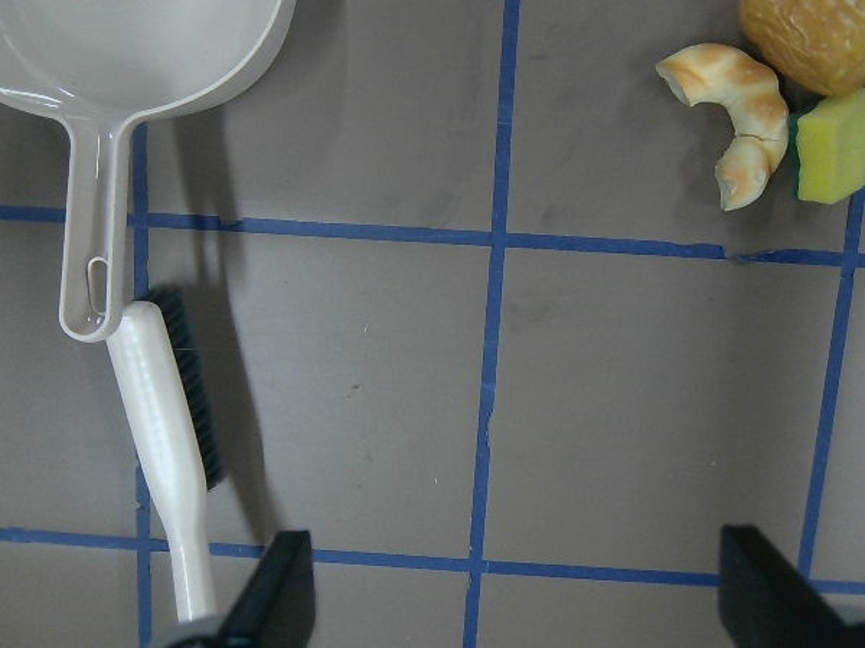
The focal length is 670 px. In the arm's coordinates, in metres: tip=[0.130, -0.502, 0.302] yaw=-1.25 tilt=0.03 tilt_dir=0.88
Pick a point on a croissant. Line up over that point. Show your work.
Croissant: at (710, 72)
Where the gripper would land: (492, 353)
Error right in the picture ~ 0.135 m
Error up in the picture ~ 0.175 m
Picture right, in the arm's axes = (cos(yaw), sin(yaw)) = (cos(-1.25), sin(-1.25)) = (0.315, -0.949)
Picture up, in the arm's axes = (-sin(yaw), cos(yaw)) = (0.949, 0.315)
Move = error right * picture right + error up * picture up = 0.135 * (0.315, -0.949) + 0.175 * (0.949, 0.315) = (0.209, -0.073) m
Goal = tip + move = (0.130, -0.502) + (0.209, -0.073) = (0.339, -0.575) m
Distance to move = sqrt(0.209**2 + (-0.073)**2) = 0.221 m
Already lined up (within 0.02 m)? 0.221 >= 0.02, so no
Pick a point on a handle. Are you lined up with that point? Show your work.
Handle: at (101, 150)
Where the gripper would land: (492, 353)
Error right in the picture ~ -0.224 m
Error up in the picture ~ 0.134 m
Picture right, in the arm's axes = (cos(yaw), sin(yaw)) = (cos(-1.25), sin(-1.25)) = (0.315, -0.949)
Picture up, in the arm's axes = (-sin(yaw), cos(yaw)) = (0.949, 0.315)
Move = error right * picture right + error up * picture up = -0.224 * (0.315, -0.949) + 0.134 * (0.949, 0.315) = (0.057, 0.255) m
Goal = tip + move = (0.130, -0.502) + (0.057, 0.255) = (0.187, -0.247) m
Distance to move = sqrt(0.057**2 + 0.255**2) = 0.261 m
Lined up (within 0.02 m)? 0.261 >= 0.02, so no
